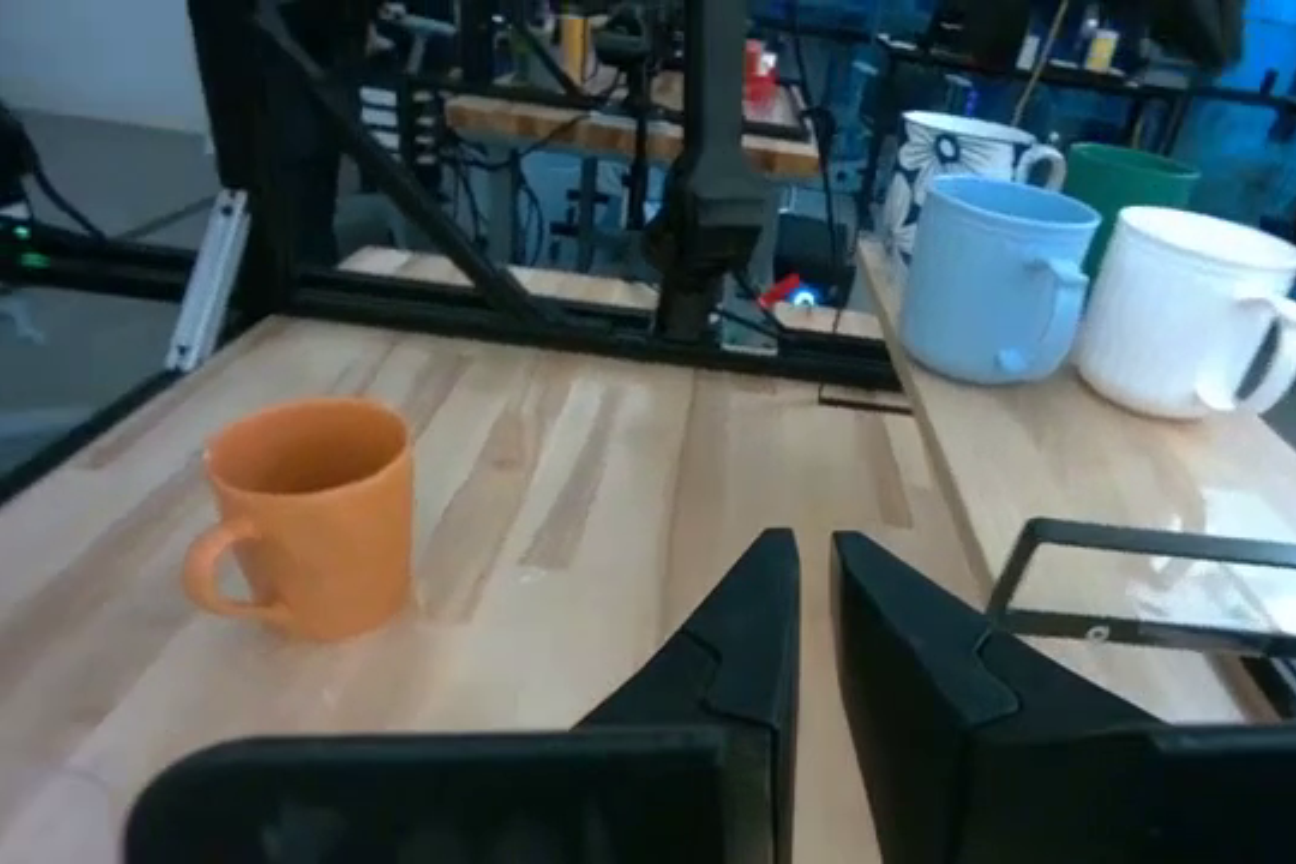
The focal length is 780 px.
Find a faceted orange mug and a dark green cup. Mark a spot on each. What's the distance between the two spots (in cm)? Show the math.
Faceted orange mug: pixel (310, 464), depth ≈ 39.6 cm
Dark green cup: pixel (1122, 178), depth ≈ 46.2 cm
Gap across the image ≈ 47.6 cm
Depth gap = 46.2 − 39.6 = 6.6 cm
Distance = √(gap across the image² + depth gap²) = √(47.6² + 6.6²) = 48.1 cm
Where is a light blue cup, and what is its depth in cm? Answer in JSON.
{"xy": [1004, 238], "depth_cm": 35.6}
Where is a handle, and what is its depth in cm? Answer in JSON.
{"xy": [198, 577], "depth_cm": 31.7}
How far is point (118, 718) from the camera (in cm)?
33.4
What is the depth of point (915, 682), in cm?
7.3
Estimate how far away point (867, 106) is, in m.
3.687
